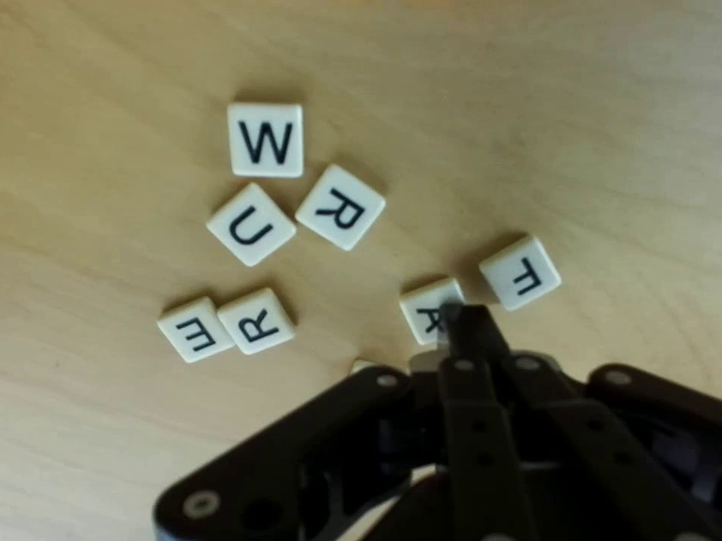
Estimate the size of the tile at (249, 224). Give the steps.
Actual span ≈ 1.8 cm
Edges: (229, 202), (274, 251)
Apparent span = sqrt((274 - 229)^2 + (251 - 202)^2) = 67 px
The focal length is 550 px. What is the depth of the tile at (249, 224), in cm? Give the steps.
Distance from the camera = focal length * actual span / apparent span = 550 * 1.8 / 67 = 14.8 cm
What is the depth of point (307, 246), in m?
0.161
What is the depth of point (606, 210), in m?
0.157
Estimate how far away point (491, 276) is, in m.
0.163
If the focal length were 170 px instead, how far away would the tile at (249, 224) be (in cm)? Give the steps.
Distance from the camera = focal length * actual span / apparent span = 170 * 1.8 / 67 = 4.6 cm
